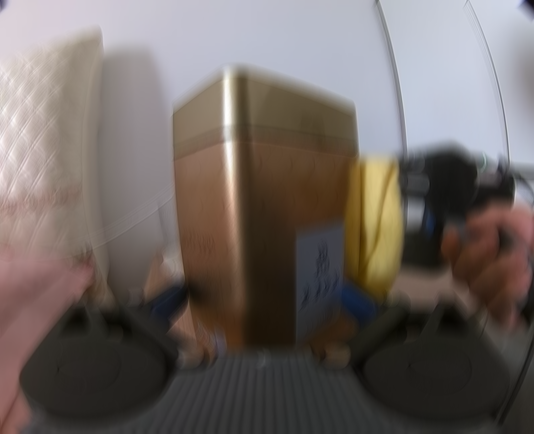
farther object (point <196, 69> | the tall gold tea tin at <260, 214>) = Point <196, 69>
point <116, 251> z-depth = 20.1 inches
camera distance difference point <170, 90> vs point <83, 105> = 5.6 inches
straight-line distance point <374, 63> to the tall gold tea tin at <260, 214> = 32.1 inches
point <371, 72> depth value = 25.5 inches
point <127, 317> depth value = 3.0 inches
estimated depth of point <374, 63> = 25.3 inches
